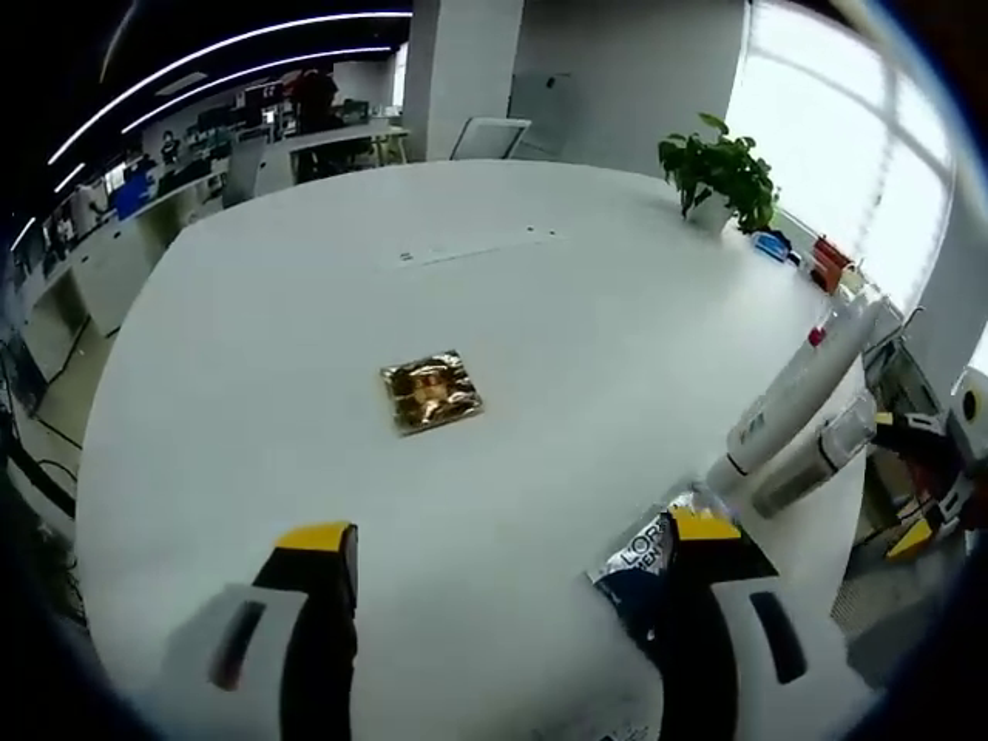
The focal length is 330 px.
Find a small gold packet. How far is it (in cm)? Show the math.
Position in the image: (434, 392)
Edges: (393, 402), (472, 380)
Span in the image = √((472 - 393)² + (402 - 380)²) = 82 px
Real span ≈ 6.2 cm
Distance = focal length × real span / span in the image = 330 × 6.2 / 82 = 25.0 cm
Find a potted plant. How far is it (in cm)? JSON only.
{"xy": [721, 181], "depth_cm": 57.4}
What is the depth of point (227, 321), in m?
0.264
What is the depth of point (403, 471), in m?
0.192
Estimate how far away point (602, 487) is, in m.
0.200
